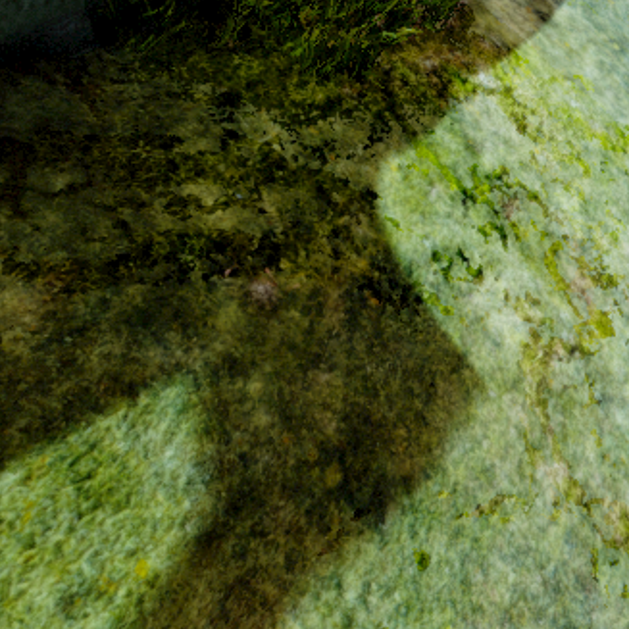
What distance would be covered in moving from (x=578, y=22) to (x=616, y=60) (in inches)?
17.2

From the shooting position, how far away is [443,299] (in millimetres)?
2741

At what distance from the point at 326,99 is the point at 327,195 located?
576 mm

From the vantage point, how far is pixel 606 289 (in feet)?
10.5

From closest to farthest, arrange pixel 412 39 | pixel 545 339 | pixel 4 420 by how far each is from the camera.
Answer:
pixel 4 420, pixel 545 339, pixel 412 39

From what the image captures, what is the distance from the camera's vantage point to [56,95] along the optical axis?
2262 mm

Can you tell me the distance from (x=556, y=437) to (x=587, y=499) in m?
0.28

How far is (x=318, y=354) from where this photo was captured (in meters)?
2.36

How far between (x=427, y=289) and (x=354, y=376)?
22.6 inches

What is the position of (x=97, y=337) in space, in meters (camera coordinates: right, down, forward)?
(-0.64, 0.05, 2.03)

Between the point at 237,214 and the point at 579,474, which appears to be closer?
the point at 237,214

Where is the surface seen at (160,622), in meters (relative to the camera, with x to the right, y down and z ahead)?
(-0.40, 0.83, 1.93)

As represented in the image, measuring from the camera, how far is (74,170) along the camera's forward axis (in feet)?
7.14

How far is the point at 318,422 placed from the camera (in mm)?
2285

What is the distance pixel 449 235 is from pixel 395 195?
33 cm

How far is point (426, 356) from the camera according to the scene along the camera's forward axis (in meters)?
2.60

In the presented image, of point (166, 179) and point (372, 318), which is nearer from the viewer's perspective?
point (166, 179)

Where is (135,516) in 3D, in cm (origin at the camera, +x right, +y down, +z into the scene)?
(-49, 56, 196)

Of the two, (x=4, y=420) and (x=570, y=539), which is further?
(x=570, y=539)

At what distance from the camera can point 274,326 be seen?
2.31 metres

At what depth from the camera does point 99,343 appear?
2027mm

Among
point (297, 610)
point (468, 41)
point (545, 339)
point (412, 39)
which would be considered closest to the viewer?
point (297, 610)

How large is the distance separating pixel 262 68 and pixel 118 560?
79.7 inches
